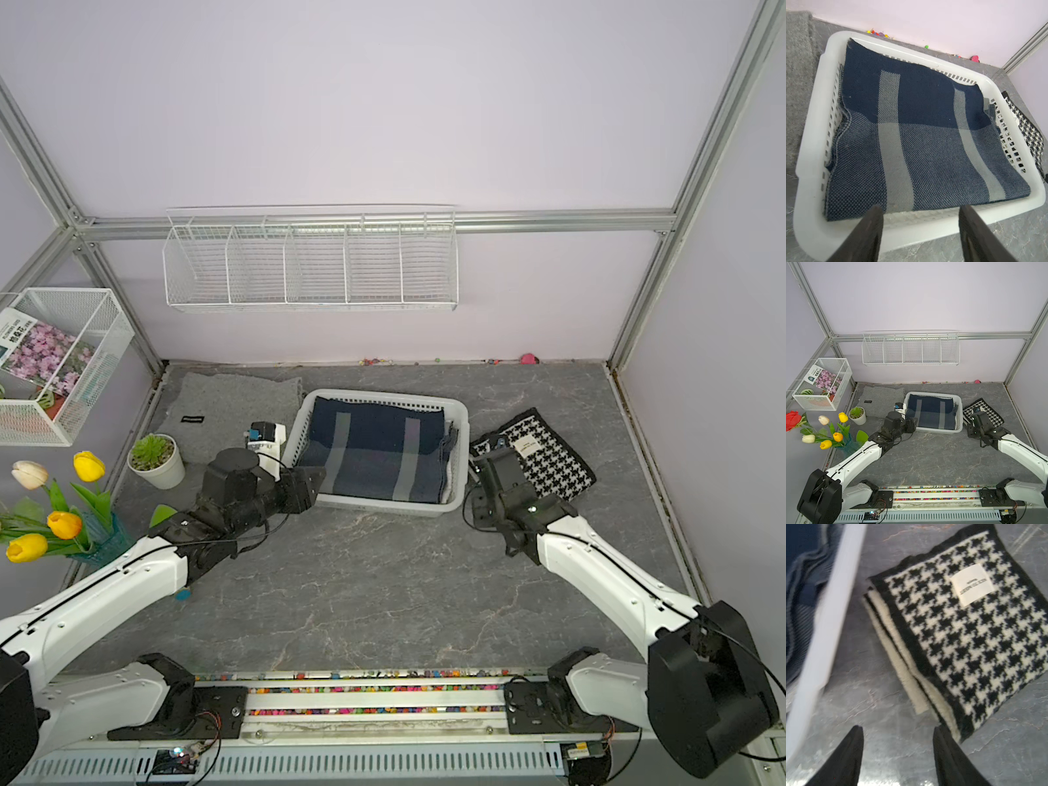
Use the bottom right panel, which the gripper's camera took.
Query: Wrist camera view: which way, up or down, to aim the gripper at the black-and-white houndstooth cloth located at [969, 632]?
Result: The gripper, to aim squarely at the black-and-white houndstooth cloth located at [969, 632], must move in the image up.
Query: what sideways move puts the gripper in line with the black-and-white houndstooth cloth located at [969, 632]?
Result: Measured left/right from the fingertips, the black-and-white houndstooth cloth located at [969, 632] sits 8.7 centimeters right.
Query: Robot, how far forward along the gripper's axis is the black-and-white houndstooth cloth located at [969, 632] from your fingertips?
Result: The forward offset of the black-and-white houndstooth cloth located at [969, 632] from the gripper's fingertips along the gripper's axis is 10.4 centimeters.
